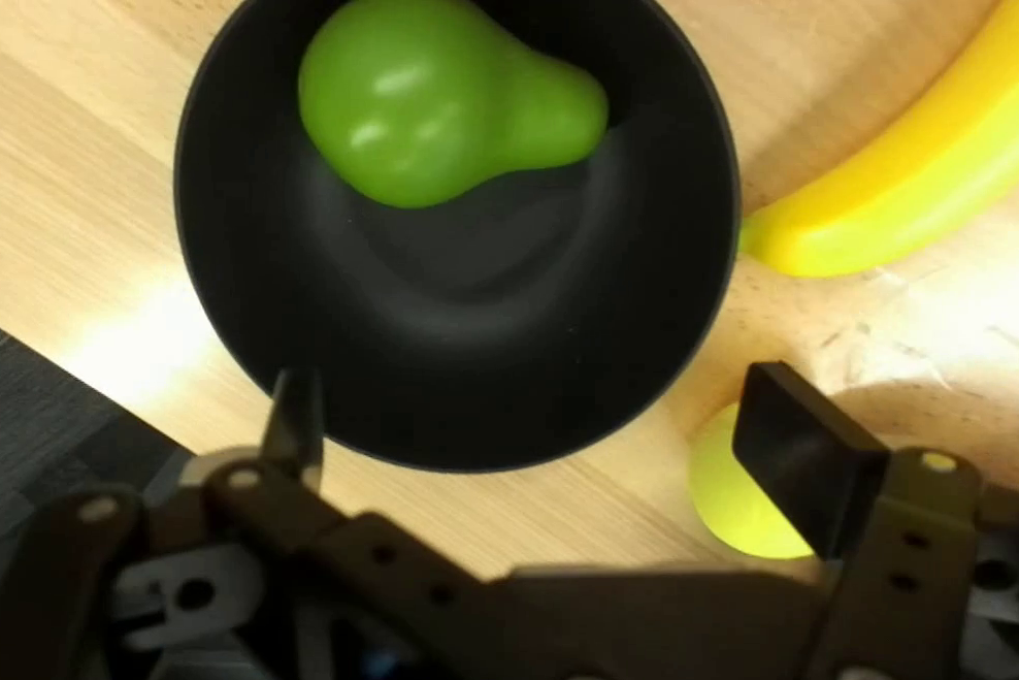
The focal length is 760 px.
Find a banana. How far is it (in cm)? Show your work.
Location: (934, 165)
Edges: (900, 116), (981, 212)
Size in pixels = √((981 − 900)² + (212 − 116)²) = 126 px
Physical size ≈ 3.7 cm
Distance from the camera = focal length × physical size ÷ size in pixels = 760 × 3.7 ÷ 126 = 22.3 cm
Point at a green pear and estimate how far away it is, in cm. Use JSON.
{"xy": [419, 104], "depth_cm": 20.3}
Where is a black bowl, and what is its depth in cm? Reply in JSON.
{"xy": [475, 381], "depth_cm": 28.8}
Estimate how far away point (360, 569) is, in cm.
8.5
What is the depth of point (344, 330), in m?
0.294
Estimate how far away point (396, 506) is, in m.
0.365
